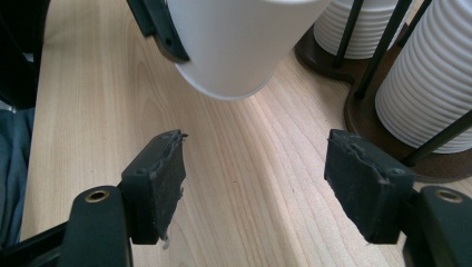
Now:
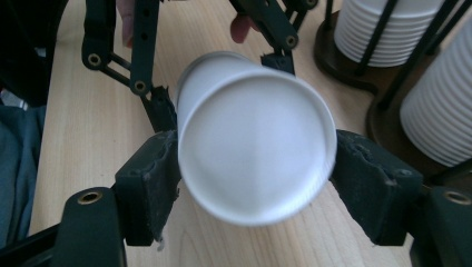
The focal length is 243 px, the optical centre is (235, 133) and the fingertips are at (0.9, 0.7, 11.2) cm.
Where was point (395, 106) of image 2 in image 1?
[370, 95]
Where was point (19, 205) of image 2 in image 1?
[10, 203]
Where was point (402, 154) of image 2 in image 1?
[375, 137]
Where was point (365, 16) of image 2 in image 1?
[338, 11]
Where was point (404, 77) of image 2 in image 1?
[375, 67]
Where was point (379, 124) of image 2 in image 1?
[355, 112]
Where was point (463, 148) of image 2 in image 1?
[427, 129]
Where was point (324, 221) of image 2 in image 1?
[306, 205]
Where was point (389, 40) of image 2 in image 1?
[361, 33]
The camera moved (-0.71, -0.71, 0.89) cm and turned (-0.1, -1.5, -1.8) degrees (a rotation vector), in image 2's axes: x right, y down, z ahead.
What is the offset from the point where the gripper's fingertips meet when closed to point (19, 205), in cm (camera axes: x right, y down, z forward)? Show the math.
Same point in image 1: (10, 203)
Lens distortion: small
Corrected for the turn = (10, 203) rotated by (0.1, 1.5, 1.8) degrees = (20, 194)
Parallax in y = 194 - 205 = -11 px
Pixels from centre = 194 - 133 = 61 px
Depth = (focal length * move down - pixels from centre * move ahead) / parallax = (243 * (-0.71) - 61 * 0.89) / (-11) = (-172.53 - 54.29) / (-11) = -226.82 / (-11) = 20.6 cm
Right of the camera ≈ -18.5 cm
Down from the camera ≈ 6.2 cm
From the fingertips = (right, down, depth) - fingertips = (-18.5, 6.2, 20.6) - (0.9, 0.7, 11.2) = (-19.4, 5.5, 9.4) cm
If I closed now, would that point be between the fingertips? no
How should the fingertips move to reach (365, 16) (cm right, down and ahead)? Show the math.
Same point in image 1: (338, 11)
Lens distortion: small, but the parallax is too slight for a reliable depth
Depth by eye ≈ 18.1 cm
Right of the camera = (x - centre x) * depth / focal length = (365 - 235) * 18.1 / 243 = 9.7 cm
Down from the camera = (y - centre y) * depth / focal length = (16 - 133) * 18.1 / 243 = -8.7 cm
From the fingertips = (right, down, depth) - fingertips = (9.7, -8.7, 18.1) - (0.9, 0.7, 11.2) = (8.8, -9.4, 6.9) cm
If I closed now, would that point be between the fingertips? no
